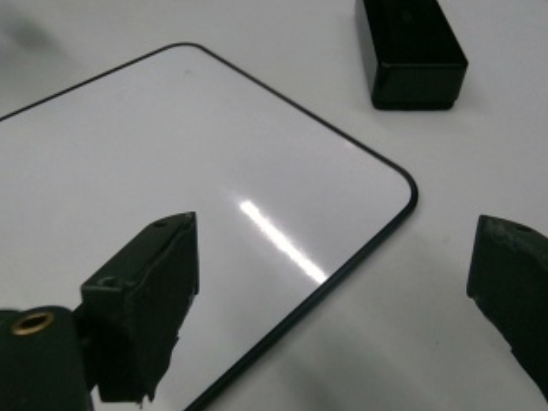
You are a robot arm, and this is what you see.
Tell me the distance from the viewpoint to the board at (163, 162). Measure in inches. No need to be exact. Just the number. 8
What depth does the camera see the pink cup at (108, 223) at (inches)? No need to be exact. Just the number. Not visible
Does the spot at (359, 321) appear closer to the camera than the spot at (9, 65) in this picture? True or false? True
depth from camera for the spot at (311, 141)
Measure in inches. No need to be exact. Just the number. 8
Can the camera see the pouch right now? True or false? False
